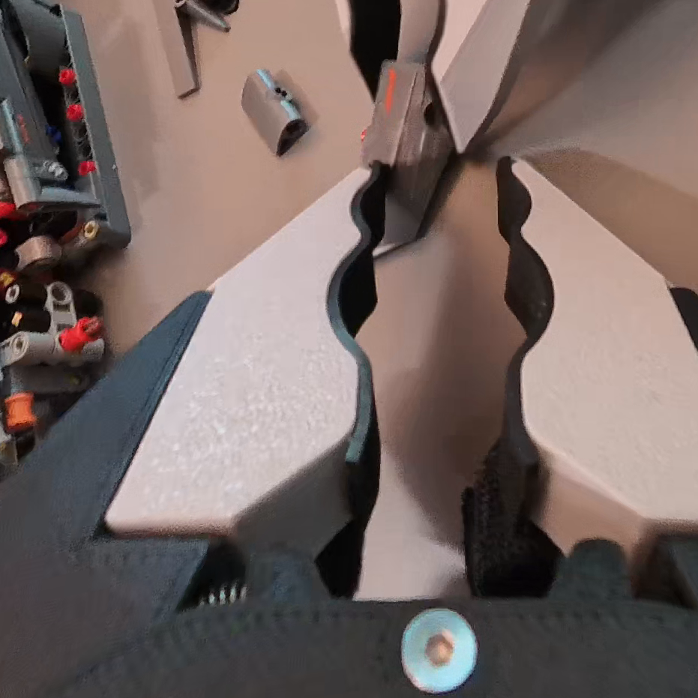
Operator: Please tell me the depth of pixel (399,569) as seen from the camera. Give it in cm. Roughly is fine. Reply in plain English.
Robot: Relative to the camera, pixel (399,569) sits at a depth of 16 centimetres.
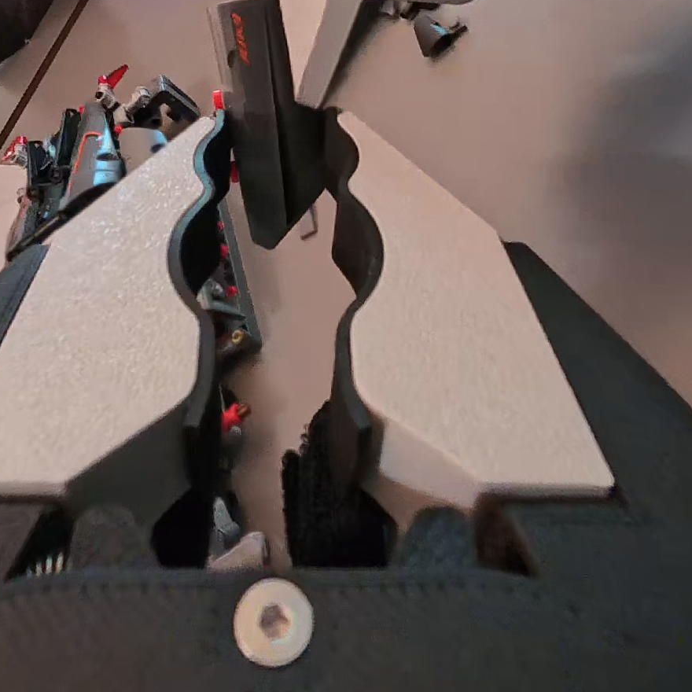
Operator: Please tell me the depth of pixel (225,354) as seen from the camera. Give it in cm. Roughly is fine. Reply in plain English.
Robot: Relative to the camera, pixel (225,354) sits at a depth of 26 centimetres.
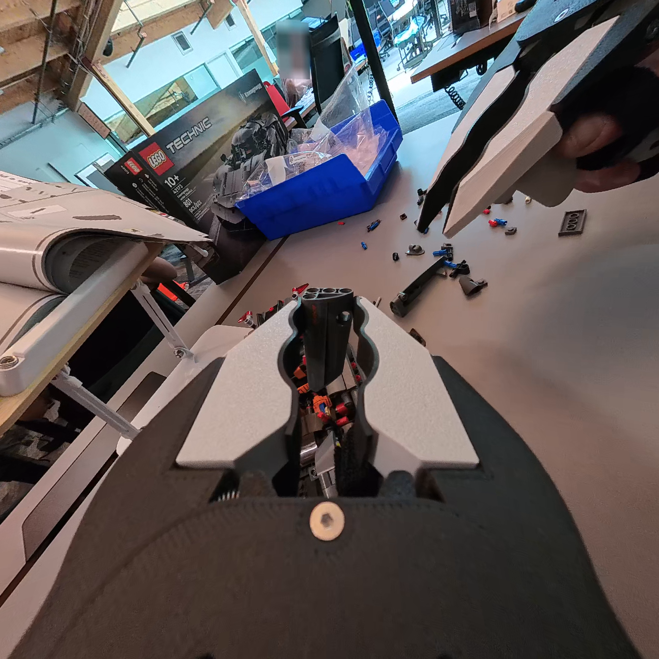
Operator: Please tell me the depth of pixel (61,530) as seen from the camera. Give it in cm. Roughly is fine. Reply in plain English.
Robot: Relative to the camera, pixel (61,530) sits at a depth of 34 centimetres.
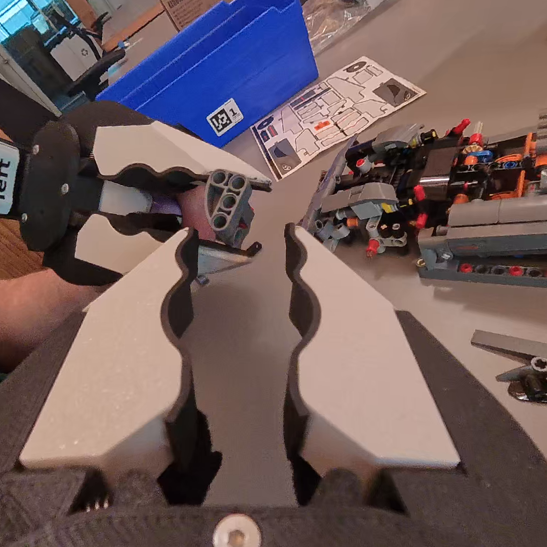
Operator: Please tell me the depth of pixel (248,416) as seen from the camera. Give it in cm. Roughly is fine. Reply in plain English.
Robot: Relative to the camera, pixel (248,416) sits at a depth of 25 centimetres.
